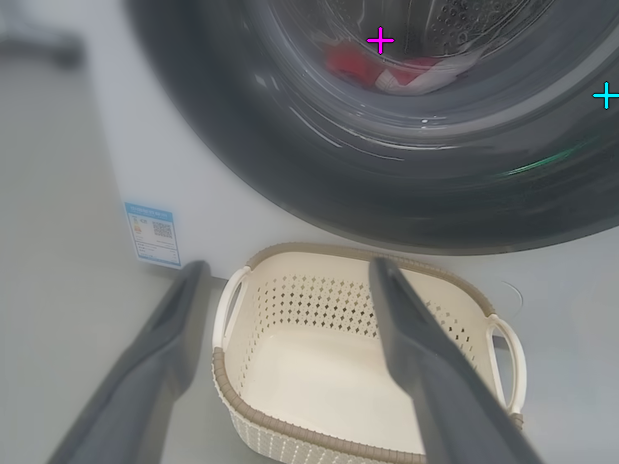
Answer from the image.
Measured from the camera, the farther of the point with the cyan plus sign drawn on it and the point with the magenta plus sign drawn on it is the point with the magenta plus sign drawn on it.
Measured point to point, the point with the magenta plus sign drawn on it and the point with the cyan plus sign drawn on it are 7.1 inches apart.
